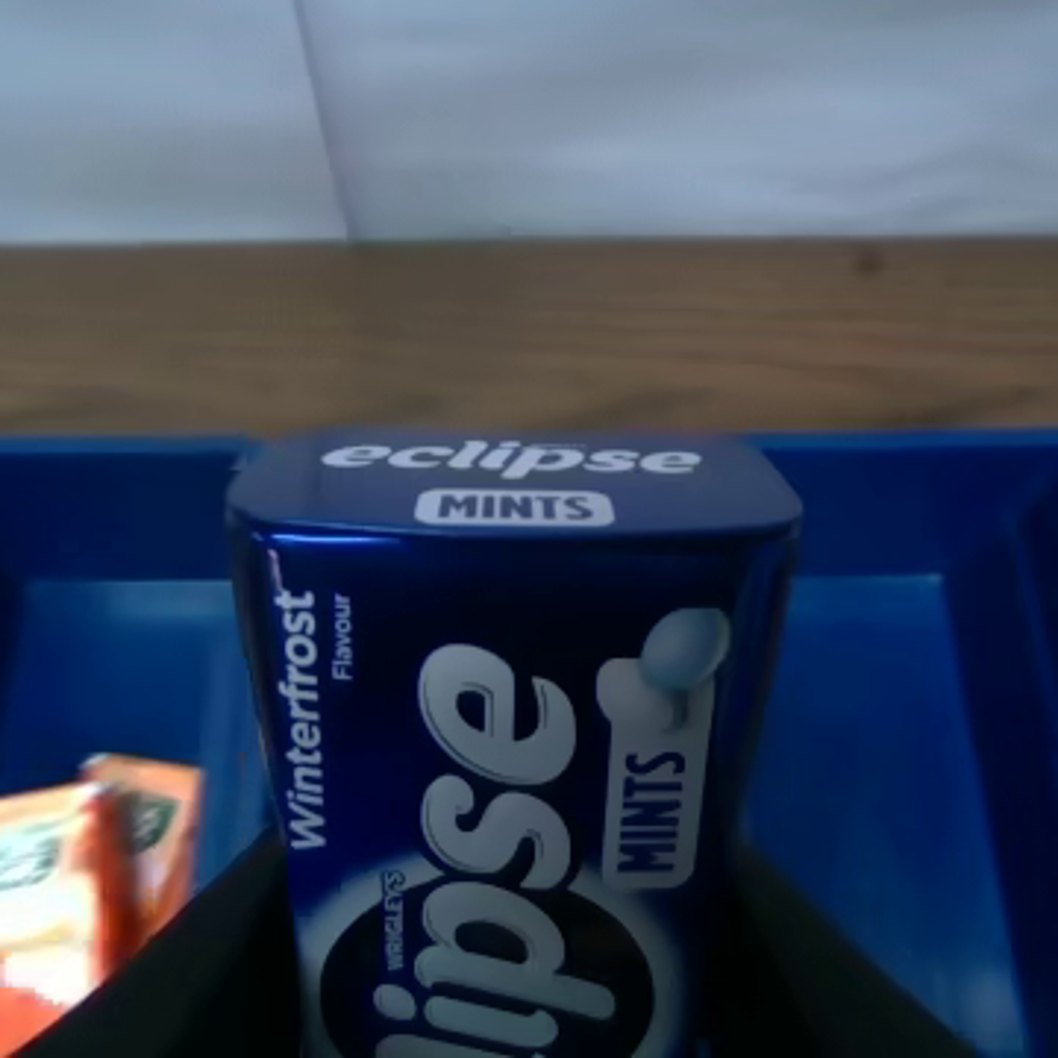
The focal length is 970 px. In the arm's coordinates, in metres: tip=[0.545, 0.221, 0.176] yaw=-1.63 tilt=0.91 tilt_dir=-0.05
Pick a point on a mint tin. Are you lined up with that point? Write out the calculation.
Mint tin: pixel (515, 706)
Where the gripper would land if it went straight down: (526, 833)
Gap right in the image ≈ 0.000 m
Gap up in the image ≈ 0.004 m
Image right, in the arm's axes = (cos(yaw), sin(yaw)) = (cos(-1.63), sin(-1.63)) = (-0.059, -0.998)
Image up, in the arm's axes = (-sin(yaw), cos(yaw)) = (0.998, -0.059)
Move = gap right × image right + gap up × image up = 0.000 × (-0.059, -0.998) + 0.004 × (0.998, -0.059) = (0.004, 0.000) m
New position = tip + move = (0.545, 0.221) + (0.004, 0.000) = (0.549, 0.221) m
Distance to move = √(0.004² + 0.000²) = 0.004 m
Lined up (within 0.02 m)? 0.004 < 0.02, so yes
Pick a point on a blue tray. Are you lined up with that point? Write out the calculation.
Blue tray: pixel (1027, 501)
Where the gripper would land if it went straight down: (526, 833)
Gap right in the image ≈ 0.126 m
Gap up in the image ≈ 0.100 m
Image right, in the arm's axes = (cos(yaw), sin(yaw)) = (cos(-1.63), sin(-1.63)) = (-0.059, -0.998)
Image up, in the arm's axes = (-sin(yaw), cos(yaw)) = (0.998, -0.059)
Move = gap right × image right + gap up × image up = 0.126 × (-0.059, -0.998) + 0.100 × (0.998, -0.059) = (0.092, -0.132) m
New position = tip + move = (0.545, 0.221) + (0.092, -0.132) = (0.637, 0.089) m
Distance to move = √(0.092² + (-0.132)²) = 0.161 m
Lined up (within 0.02 m)? 0.161 ≥ 0.02, so no
